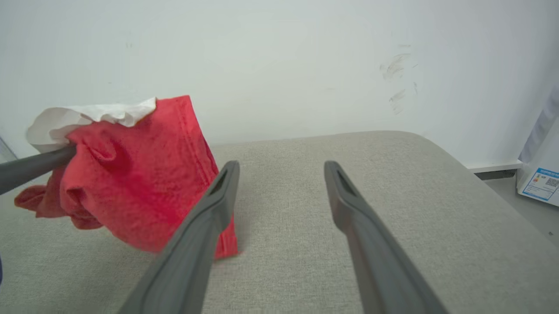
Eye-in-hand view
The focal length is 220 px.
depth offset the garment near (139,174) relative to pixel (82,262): -0.059 meters
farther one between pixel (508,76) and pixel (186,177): pixel (508,76)
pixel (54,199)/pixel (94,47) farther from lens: pixel (94,47)
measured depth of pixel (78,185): 0.164 meters
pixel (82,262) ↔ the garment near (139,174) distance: 0.182 meters
